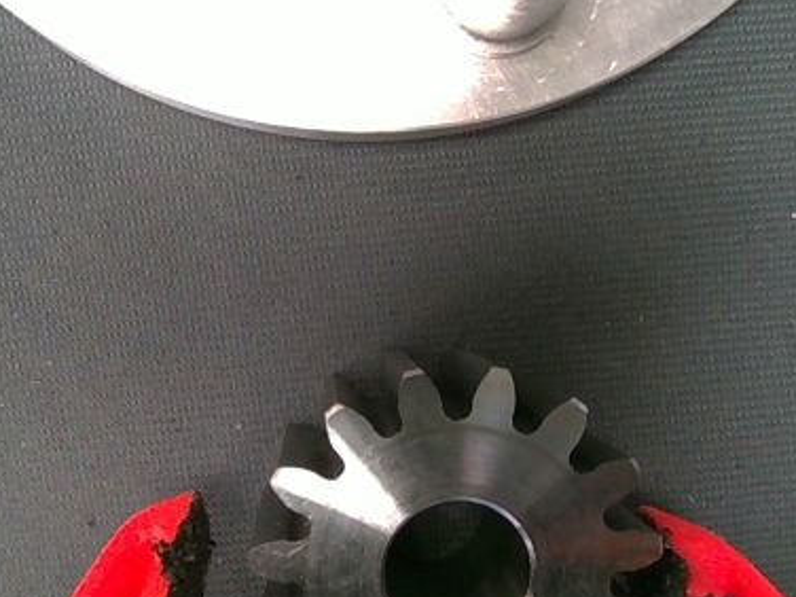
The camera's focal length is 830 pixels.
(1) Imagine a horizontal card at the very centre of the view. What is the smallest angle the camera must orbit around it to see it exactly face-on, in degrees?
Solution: ~6 degrees
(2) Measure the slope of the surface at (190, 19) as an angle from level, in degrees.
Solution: ~6 degrees
